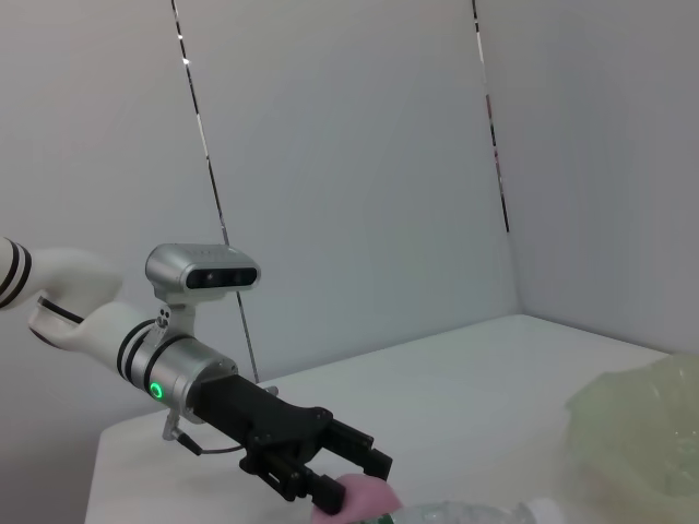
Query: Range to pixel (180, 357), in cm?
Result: 51.4
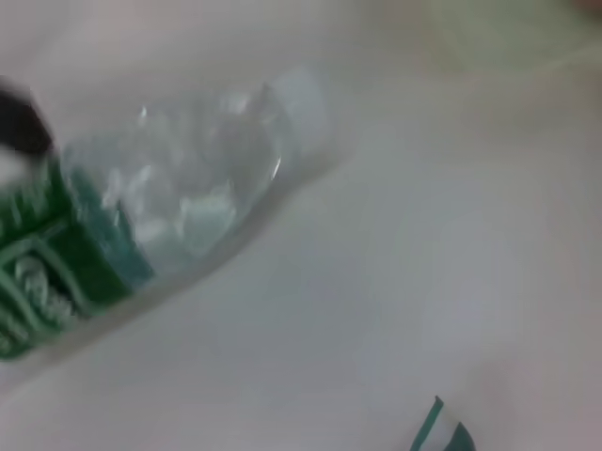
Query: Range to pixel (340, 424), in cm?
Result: 22.1
